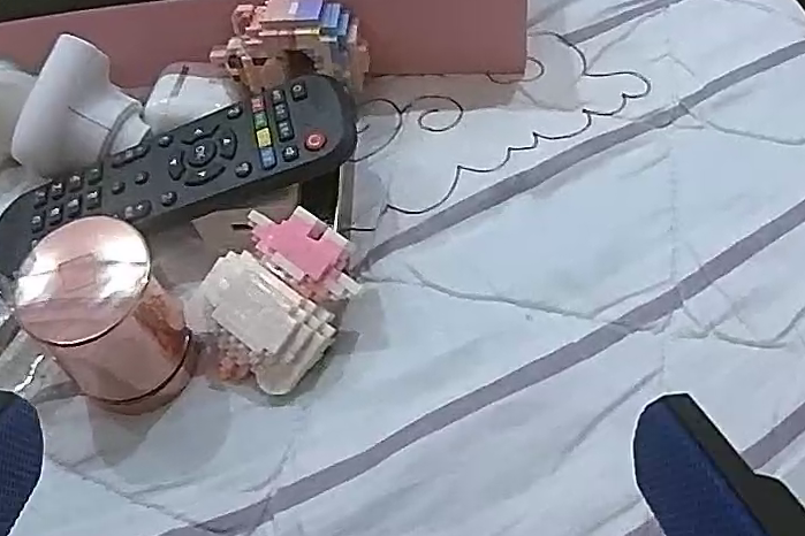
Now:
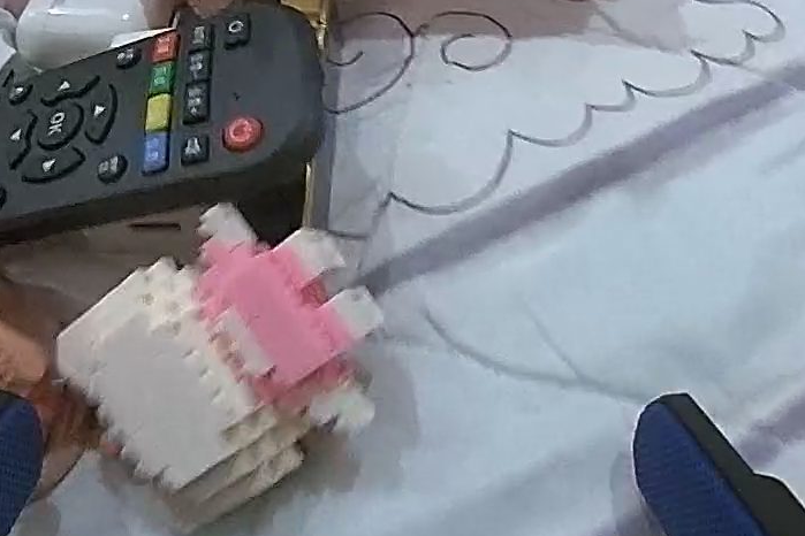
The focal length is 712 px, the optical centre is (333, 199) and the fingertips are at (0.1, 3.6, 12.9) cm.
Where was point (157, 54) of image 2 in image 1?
[253, 108]
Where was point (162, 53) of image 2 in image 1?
[257, 107]
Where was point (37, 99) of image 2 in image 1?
[179, 142]
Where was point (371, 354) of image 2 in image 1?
[376, 290]
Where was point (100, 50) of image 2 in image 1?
[211, 113]
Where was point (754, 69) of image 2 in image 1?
[624, 117]
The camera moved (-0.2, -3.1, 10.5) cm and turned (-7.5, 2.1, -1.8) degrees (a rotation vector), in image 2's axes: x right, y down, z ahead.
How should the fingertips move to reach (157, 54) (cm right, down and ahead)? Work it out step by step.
Match in image 1: (253, 108)
Lens distortion: small
Without the rotation = (253, 108) rotated by (7.5, -2.1, 1.8) degrees = (228, 7)
Parallax in x = 228 - 157 = 71 px
Pixels from centre = 228 - 333 = -105 px
Depth = (focal length * move right - pixels from centre * move ahead) / parallax = (712 * (-0.2) - (-105) * 10.5) / 71 = (-142.4 - (-1102.5)) / 71 = 960.1 / 71 = 13.5 cm
Right of the camera: about -3.5 cm
Down from the camera: about -2.9 cm
Offset = (right, down, depth) - fingertips = (-3.5, -2.9, 13.5) - (0.1, 3.6, 12.9) = (-3.6, -6.5, 0.6) cm
Between the fingers? no
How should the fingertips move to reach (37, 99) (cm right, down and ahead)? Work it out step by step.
Match in image 1: (179, 142)
Lens distortion: too large to triangulate
Depth by eye: about 14.7 cm
Right of the camera: about -6.6 cm
Down from the camera: about -2.2 cm
Offset = (right, down, depth) - fingertips = (-6.6, -2.2, 14.7) - (0.1, 3.6, 12.9) = (-6.7, -5.8, 1.8) cm
Between the fingers? no
